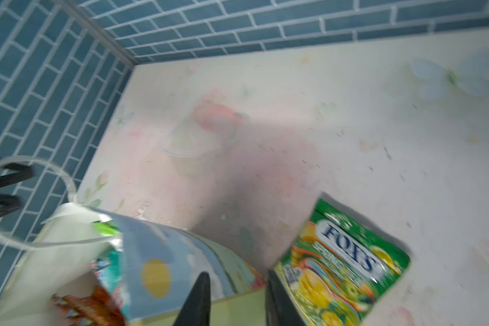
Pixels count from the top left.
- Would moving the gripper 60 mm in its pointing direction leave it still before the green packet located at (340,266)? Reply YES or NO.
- YES.
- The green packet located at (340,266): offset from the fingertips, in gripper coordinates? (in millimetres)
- Move the gripper 151 mm to the right, 169 mm down and 141 mm forward.
